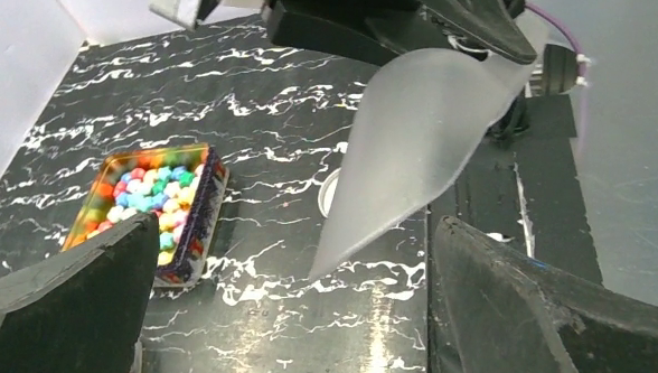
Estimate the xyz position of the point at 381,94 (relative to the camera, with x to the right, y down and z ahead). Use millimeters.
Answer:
(17, -31, 164)

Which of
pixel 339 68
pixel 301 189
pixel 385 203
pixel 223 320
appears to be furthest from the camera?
pixel 339 68

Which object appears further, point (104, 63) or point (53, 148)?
point (104, 63)

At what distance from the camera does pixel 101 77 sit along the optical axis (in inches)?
34.57

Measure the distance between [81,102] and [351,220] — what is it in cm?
86.2

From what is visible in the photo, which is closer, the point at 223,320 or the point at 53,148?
the point at 223,320

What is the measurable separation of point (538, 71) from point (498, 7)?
0.386m

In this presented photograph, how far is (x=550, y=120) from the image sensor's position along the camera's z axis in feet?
1.777

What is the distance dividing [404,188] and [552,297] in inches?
2.18

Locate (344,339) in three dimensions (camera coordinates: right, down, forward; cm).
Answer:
(1.4, 14.4, 46.4)

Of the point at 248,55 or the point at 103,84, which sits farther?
the point at 103,84

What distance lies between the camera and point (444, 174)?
0.456 feet

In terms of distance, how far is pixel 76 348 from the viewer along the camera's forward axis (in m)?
0.092

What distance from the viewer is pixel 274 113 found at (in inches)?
26.65

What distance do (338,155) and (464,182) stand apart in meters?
0.156

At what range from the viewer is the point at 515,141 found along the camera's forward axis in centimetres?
53.9

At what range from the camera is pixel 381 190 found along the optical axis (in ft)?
0.453

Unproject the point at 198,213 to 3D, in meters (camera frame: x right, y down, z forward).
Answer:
(-0.151, 0.031, 0.553)

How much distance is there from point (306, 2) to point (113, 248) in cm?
17.5

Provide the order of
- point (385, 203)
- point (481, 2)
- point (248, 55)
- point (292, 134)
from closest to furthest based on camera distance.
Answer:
point (385, 203) < point (481, 2) < point (292, 134) < point (248, 55)

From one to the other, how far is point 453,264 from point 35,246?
0.696 metres

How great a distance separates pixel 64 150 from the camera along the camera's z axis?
2.538 ft

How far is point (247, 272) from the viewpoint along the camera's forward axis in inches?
21.12
